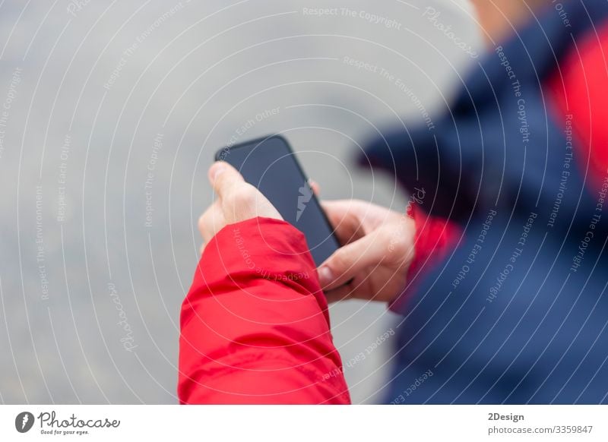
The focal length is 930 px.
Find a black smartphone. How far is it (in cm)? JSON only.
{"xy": [283, 188], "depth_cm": 84.6}
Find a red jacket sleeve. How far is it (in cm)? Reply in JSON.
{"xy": [258, 323], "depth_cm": 75.6}
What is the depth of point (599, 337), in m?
0.822
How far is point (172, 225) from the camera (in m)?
0.837
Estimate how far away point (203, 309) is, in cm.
77.6
